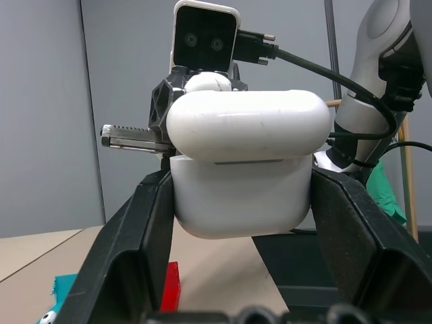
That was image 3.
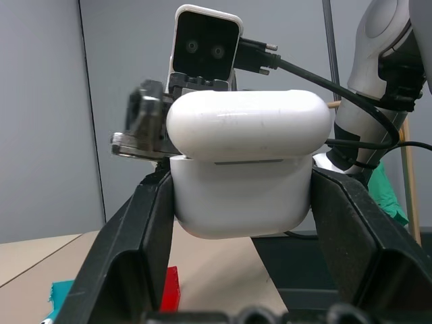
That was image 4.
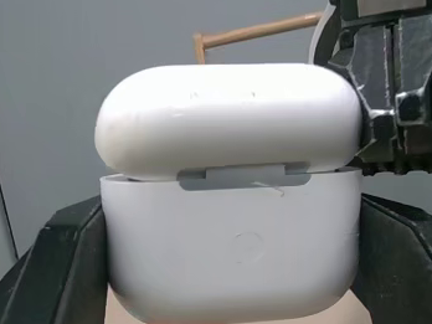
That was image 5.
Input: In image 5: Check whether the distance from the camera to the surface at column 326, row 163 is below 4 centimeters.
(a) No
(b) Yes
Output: (a) No
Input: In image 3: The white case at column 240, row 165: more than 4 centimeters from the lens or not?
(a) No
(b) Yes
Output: (b) Yes
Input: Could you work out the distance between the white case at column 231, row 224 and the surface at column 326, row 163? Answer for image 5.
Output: 2.0 centimeters
